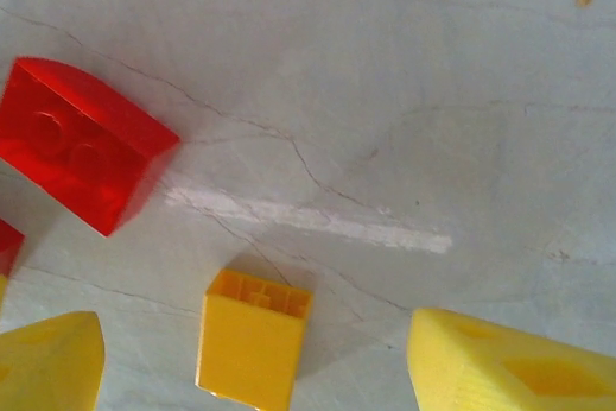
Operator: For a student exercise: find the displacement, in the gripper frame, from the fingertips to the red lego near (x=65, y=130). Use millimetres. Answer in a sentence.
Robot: It's 53 millimeters to the left, 22 millimeters up and 53 millimeters forward.
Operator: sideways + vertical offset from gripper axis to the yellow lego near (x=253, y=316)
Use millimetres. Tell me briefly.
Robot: Go 1 millimeter to the right and 32 millimeters down.
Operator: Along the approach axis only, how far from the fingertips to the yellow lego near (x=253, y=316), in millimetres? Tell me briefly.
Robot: 37 millimeters.
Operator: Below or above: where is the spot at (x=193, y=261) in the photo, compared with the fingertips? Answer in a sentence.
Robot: The spot at (x=193, y=261) appears above the fingertips in the photo.
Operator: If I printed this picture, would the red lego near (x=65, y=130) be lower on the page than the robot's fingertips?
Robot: Nope.
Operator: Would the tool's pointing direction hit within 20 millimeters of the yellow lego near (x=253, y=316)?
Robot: Nope.
